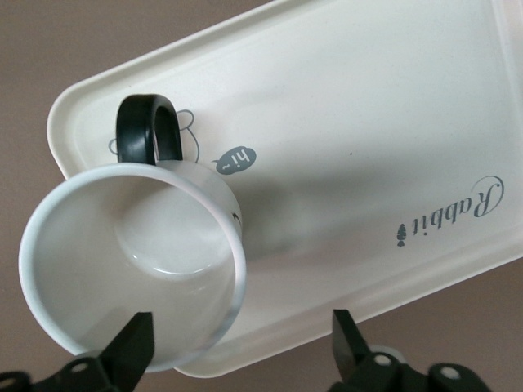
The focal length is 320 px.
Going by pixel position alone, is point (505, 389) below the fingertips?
Yes.

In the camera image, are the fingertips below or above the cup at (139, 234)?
The fingertips appear below the cup at (139, 234) in the camera image.

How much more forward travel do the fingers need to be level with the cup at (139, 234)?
Something like 5.2 cm.

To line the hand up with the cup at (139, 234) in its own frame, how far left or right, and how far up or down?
The gripper should go 7.4 cm left and 3.4 cm up.

